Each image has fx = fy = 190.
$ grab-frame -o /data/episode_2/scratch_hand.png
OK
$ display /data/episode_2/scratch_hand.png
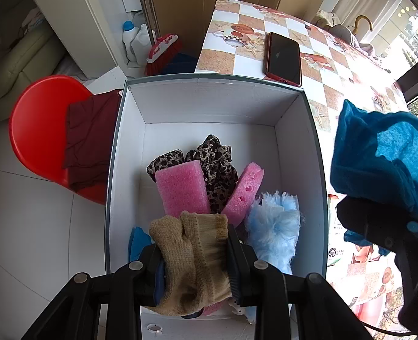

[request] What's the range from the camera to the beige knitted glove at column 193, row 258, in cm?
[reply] around 8.9 centimetres
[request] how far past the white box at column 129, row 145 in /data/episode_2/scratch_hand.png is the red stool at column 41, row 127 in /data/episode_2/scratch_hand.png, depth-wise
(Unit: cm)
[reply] around 16.6 centimetres
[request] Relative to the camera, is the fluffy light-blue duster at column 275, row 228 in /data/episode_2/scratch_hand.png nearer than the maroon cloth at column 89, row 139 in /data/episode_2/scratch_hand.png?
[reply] yes
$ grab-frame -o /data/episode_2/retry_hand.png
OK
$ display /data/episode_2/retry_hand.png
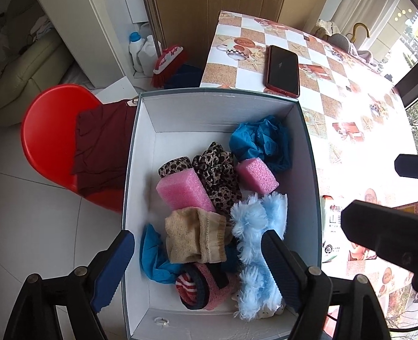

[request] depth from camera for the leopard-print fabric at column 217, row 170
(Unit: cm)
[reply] around 24.2 centimetres
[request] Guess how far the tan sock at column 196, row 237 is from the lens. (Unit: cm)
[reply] around 18.7 centimetres
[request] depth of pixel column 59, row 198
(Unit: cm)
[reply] around 78.1 centimetres
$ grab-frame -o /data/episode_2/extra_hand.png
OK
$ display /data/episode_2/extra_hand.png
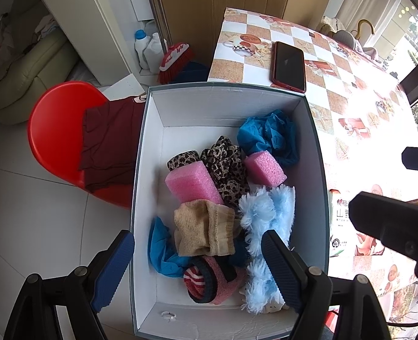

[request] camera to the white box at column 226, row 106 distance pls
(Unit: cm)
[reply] around 25.3 centimetres
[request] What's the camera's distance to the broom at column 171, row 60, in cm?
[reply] around 79.6 centimetres
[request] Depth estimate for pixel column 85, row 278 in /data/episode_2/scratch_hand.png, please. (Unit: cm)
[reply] around 5.9 centimetres
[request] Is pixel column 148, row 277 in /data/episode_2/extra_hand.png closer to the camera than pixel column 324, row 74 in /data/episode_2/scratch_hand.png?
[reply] yes
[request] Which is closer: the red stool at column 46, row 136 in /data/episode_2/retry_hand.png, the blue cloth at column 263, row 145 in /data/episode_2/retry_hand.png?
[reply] the blue cloth
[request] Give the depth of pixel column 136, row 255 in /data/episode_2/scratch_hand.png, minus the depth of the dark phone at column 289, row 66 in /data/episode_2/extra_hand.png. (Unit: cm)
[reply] -16.3 centimetres
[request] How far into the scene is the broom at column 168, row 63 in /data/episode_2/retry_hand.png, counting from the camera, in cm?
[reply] around 81.7 centimetres
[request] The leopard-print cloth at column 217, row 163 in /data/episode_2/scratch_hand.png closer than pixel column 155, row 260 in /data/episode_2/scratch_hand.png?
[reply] no
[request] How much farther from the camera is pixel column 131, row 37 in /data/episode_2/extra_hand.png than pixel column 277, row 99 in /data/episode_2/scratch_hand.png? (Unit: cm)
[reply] 58.9 centimetres
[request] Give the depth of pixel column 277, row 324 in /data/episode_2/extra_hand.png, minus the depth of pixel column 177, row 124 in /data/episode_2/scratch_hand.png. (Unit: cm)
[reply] -11.4 centimetres
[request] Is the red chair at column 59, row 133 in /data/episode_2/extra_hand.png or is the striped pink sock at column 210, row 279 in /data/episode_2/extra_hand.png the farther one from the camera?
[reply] the red chair
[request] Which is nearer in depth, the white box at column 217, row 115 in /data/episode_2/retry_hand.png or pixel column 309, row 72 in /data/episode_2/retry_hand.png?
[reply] the white box at column 217, row 115 in /data/episode_2/retry_hand.png
